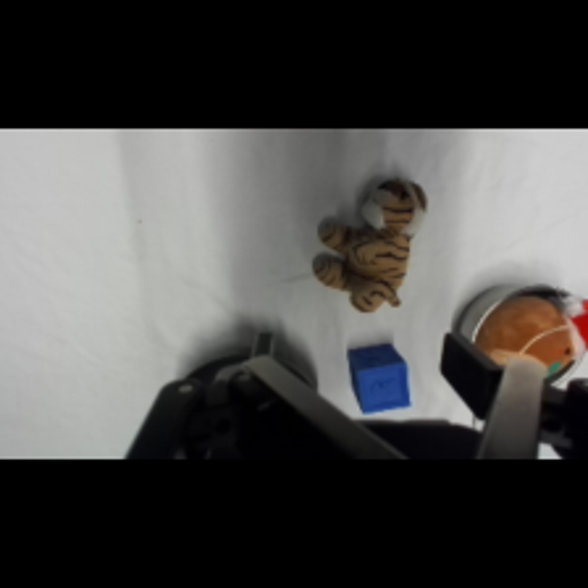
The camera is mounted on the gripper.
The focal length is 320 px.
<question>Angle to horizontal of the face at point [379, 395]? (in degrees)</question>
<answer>Approximately 2°.</answer>
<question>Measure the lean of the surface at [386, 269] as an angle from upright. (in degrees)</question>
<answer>Approximately 78°.</answer>
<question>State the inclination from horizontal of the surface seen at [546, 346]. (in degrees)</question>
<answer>Approximately 10°.</answer>
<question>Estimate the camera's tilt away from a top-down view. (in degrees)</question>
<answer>Approximately 15°.</answer>
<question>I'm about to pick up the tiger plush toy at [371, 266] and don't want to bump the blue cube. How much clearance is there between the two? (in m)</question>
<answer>Approximately 0.05 m.</answer>
